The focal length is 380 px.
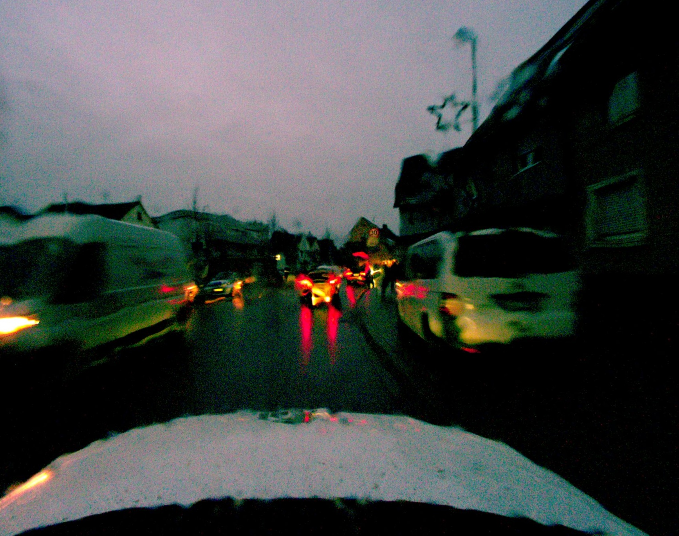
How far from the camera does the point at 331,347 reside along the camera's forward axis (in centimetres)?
730

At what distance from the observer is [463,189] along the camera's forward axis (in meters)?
21.1

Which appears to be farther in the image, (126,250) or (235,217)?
(235,217)

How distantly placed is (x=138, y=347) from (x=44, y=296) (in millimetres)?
2391

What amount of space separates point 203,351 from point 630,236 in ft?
35.3

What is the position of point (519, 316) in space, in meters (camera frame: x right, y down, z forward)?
(2.21, 0.60, 5.19)

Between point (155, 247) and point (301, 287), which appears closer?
point (155, 247)

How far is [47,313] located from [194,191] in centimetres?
1778

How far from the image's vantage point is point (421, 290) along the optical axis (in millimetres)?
6423

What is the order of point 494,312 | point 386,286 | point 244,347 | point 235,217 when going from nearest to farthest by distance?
1. point 494,312
2. point 244,347
3. point 386,286
4. point 235,217

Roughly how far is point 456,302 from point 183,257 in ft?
20.1

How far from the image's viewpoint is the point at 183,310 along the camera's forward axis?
805 cm

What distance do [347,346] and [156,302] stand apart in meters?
3.78

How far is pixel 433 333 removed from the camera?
18.7ft

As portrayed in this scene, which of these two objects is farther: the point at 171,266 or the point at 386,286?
the point at 386,286

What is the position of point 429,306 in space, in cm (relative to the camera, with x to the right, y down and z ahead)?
(126, 55, 577)

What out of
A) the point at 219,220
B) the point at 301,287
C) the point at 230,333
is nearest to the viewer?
the point at 230,333

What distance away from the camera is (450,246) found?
5.39 metres

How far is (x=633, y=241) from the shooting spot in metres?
10.3

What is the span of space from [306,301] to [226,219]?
4561cm

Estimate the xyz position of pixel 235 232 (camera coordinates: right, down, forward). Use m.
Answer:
(-17.58, -5.85, 61.80)

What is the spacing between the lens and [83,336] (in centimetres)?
441

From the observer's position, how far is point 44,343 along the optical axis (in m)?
3.75
